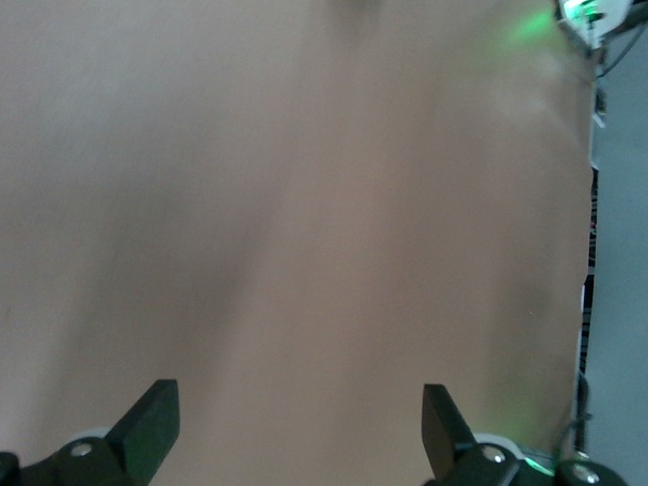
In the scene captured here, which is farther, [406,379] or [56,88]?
[406,379]

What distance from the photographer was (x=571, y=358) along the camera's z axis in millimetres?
752

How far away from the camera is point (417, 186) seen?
0.557 meters

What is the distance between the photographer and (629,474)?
0.706 metres

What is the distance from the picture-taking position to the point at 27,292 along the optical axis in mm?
297

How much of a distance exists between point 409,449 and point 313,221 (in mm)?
298

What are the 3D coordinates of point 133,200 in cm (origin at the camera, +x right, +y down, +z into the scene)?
(-15.9, -3.6, 34.6)

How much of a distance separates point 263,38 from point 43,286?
317 mm

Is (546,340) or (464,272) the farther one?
(546,340)

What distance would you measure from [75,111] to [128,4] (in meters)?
0.113

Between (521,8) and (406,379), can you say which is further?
(521,8)

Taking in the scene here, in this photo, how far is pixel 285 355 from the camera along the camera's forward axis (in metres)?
0.411

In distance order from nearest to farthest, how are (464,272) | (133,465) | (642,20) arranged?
(133,465) < (464,272) < (642,20)

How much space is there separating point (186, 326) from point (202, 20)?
0.953 feet

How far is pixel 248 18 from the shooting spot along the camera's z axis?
1.418 feet

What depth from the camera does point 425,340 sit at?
1.742ft

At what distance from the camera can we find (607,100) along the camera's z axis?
963 mm

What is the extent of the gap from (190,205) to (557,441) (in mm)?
711

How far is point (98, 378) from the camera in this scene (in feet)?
1.035

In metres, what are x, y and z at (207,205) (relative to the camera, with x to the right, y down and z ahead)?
(-0.107, -0.034, 0.382)

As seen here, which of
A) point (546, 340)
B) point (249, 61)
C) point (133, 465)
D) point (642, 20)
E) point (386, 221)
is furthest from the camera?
point (642, 20)

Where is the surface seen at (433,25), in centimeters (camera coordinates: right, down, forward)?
(16.5, -32.7, 62.1)

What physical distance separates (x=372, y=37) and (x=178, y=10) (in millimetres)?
254
